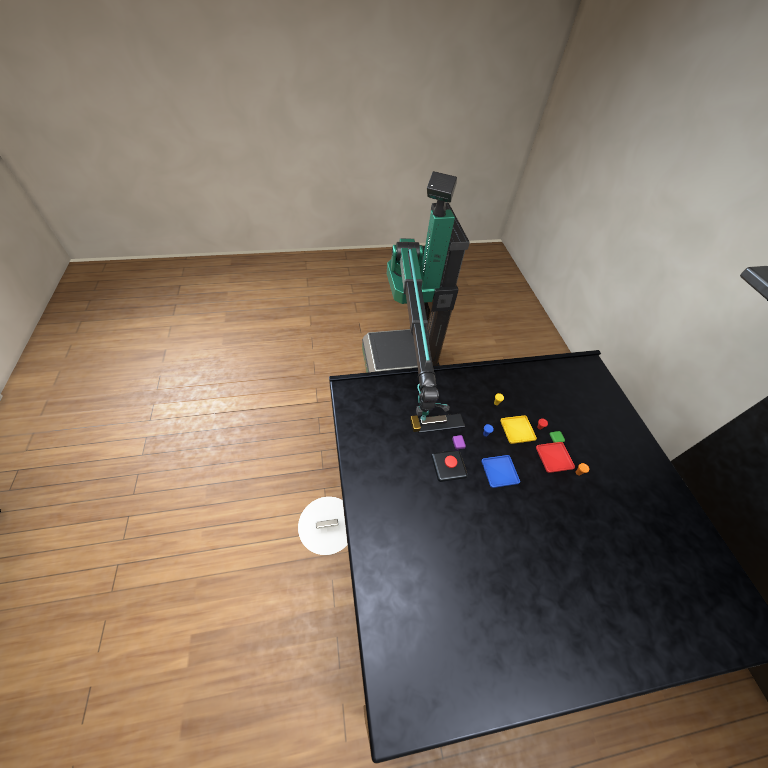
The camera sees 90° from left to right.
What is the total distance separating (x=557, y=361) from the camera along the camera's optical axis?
2.202 metres

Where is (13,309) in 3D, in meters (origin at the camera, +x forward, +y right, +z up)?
(3.020, -2.947, 0.593)

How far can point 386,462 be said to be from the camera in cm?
175.1

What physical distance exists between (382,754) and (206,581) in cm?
141.9

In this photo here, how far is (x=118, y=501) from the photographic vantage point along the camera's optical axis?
2402 millimetres

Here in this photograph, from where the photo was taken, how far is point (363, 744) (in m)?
1.794

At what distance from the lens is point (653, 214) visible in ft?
8.145

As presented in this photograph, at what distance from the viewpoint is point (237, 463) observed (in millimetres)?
2604

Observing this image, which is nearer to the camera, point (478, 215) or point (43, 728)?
point (43, 728)

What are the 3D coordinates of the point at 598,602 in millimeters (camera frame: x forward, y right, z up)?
(1453, 821, -836)

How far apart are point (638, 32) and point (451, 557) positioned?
3403 mm

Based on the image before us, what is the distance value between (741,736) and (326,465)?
2.596 metres

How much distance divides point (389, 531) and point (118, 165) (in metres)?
3.762

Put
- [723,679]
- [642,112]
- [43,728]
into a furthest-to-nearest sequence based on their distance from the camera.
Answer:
[642,112] > [723,679] > [43,728]

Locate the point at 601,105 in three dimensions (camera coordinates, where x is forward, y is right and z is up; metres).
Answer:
(2.815, 1.612, 2.065)

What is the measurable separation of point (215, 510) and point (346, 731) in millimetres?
1370

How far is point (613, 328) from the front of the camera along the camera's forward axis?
292.0cm

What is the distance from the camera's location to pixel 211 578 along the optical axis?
2.173m

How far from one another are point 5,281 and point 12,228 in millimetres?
487

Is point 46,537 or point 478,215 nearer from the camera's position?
point 46,537

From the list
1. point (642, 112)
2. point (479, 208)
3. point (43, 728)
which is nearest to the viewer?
point (43, 728)

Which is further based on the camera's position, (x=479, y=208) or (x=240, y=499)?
(x=479, y=208)

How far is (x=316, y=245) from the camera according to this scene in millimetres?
4156
